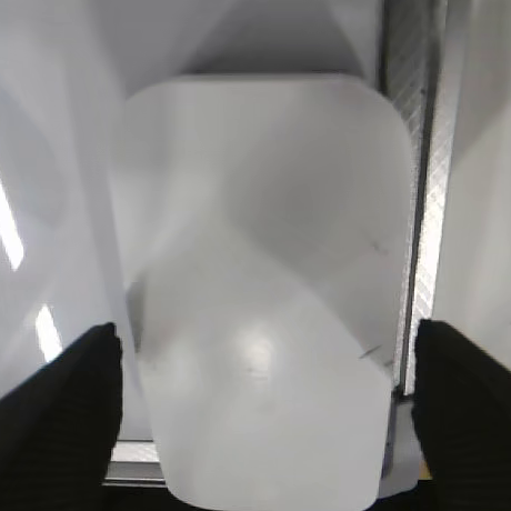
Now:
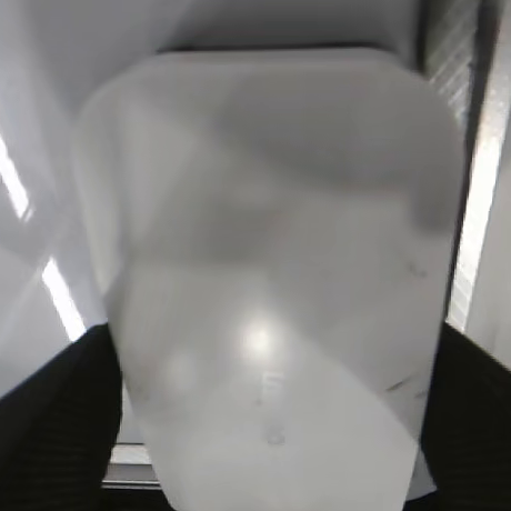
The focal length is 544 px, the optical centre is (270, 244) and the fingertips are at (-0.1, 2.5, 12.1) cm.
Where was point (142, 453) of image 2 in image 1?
[143, 451]
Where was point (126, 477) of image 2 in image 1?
[127, 474]
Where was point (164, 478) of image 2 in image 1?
[165, 460]
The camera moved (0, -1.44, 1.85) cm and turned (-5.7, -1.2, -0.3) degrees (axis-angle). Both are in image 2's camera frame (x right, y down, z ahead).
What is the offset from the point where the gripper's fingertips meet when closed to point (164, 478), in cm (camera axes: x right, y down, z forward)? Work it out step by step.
Same point in image 1: (165, 460)
Lens distortion: small
Without the rotation = (165, 460) rotated by (5.7, 1.2, 0.3) degrees = (179, 398)
Parallax in y = 398 − 478 = -80 px
Pixels from centre = 398 − 244 = 154 px
Depth = (focal length × move down − pixels from centre × move ahead) ÷ parallax = (544 × (-1.44) − 154 × 1.85) ÷ (-80) = (-783.36 − 284.9) ÷ (-80) = -1068.26 ÷ (-80) = 13.4 cm
Right of the camera = (x − centre x) × depth ÷ focal length = (164 − 270) × 13.4 ÷ 544 = -2.6 cm
Down from the camera = (y − centre y) × depth ÷ focal length = (478 − 244) × 13.4 ÷ 544 = 5.8 cm
From the fingertips = (right, down, depth) − fingertips = (-2.6, 5.8, 13.4) − (-0.1, 2.5, 12.1) = (-2.5, 3.3, 1.3) cm
Between the fingers? no
